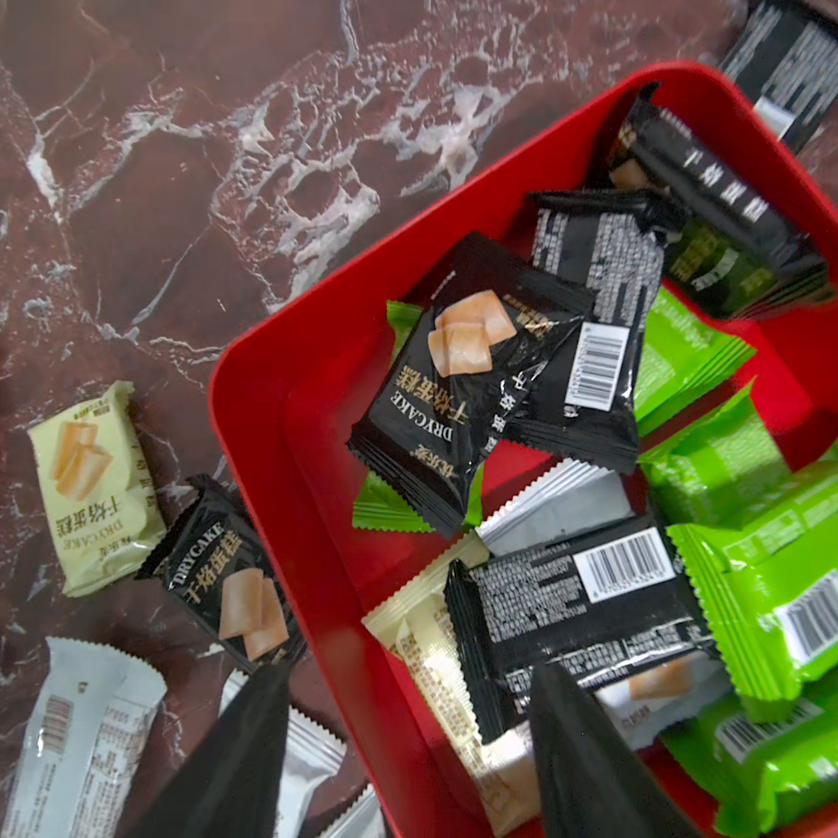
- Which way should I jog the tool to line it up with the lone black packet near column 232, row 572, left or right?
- left
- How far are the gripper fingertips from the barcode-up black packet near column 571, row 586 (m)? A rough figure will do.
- around 0.08 m
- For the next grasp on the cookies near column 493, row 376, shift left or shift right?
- right
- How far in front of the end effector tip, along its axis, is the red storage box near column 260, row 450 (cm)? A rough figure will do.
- around 9 cm
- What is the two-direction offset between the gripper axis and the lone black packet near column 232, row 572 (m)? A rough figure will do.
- left by 0.07 m and down by 0.05 m
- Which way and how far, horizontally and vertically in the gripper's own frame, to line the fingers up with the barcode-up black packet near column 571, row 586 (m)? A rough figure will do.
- right by 0.05 m and down by 0.03 m
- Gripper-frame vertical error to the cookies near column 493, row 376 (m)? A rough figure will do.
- up by 0.03 m
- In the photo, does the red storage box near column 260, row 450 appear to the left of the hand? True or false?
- true
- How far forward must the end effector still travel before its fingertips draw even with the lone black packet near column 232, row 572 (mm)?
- around 79 mm
